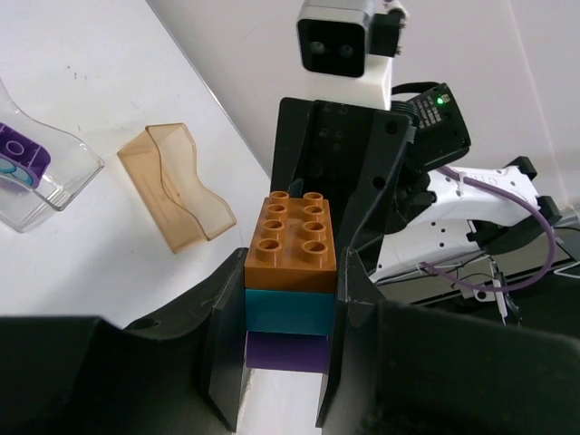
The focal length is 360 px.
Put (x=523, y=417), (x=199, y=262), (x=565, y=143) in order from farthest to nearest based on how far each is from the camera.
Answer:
1. (x=565, y=143)
2. (x=199, y=262)
3. (x=523, y=417)

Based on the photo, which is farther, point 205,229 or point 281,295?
point 205,229

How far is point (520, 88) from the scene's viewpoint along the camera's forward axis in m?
0.67

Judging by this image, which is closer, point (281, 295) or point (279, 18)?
point (281, 295)

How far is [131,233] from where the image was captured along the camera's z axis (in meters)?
0.43

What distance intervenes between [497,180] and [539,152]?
1.353 ft

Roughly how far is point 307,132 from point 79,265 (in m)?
0.28

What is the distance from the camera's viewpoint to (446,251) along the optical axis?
0.54m

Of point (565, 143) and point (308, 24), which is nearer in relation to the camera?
point (308, 24)

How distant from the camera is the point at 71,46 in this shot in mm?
459

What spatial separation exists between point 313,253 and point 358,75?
147 millimetres

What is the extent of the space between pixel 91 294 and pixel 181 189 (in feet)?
0.71

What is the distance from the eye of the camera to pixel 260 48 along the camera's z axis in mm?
729

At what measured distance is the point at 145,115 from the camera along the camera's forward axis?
533 mm

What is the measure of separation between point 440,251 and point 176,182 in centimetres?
41.4

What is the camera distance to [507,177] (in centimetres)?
43.4

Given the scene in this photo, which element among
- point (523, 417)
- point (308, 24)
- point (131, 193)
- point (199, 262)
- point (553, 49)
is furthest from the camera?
point (553, 49)

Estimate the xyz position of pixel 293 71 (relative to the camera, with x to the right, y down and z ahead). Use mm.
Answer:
(7, -313, 742)

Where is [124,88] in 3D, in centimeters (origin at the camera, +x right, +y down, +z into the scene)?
(-24.1, -19.3, 51.5)

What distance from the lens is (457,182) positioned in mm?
395

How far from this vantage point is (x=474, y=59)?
0.65 meters

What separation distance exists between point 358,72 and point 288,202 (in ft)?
0.36

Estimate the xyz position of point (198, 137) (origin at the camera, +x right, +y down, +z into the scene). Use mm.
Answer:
(-163, -148, 628)
